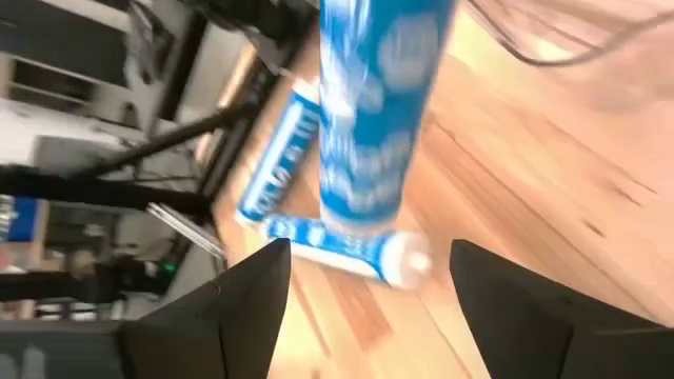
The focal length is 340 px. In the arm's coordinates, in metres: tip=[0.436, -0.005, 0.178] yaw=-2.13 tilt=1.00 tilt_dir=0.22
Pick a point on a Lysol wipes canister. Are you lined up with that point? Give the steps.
Lysol wipes canister: pixel (296, 132)
Spot straight below the gripper: (560, 272)
Gap right in the image ≈ -0.250 m
Gap up in the image ≈ 0.180 m
Image right, in the arm's axes = (cos(yaw), sin(yaw)) = (cos(-2.13), sin(-2.13)) = (-0.531, -0.848)
Image up, in the arm's axes = (-sin(yaw), cos(yaw)) = (0.848, -0.531)
Move = gap right × image right + gap up × image up = -0.250 × (-0.531, -0.848) + 0.180 × (0.848, -0.531) = (0.285, 0.116) m
Target = tip + move = (0.436, -0.005) + (0.285, 0.116) = (0.721, 0.111) m
Distance to move = √(0.285² + 0.116²) = 0.308 m
Lined up (within 0.02 m)? 0.308 ≥ 0.02, so no
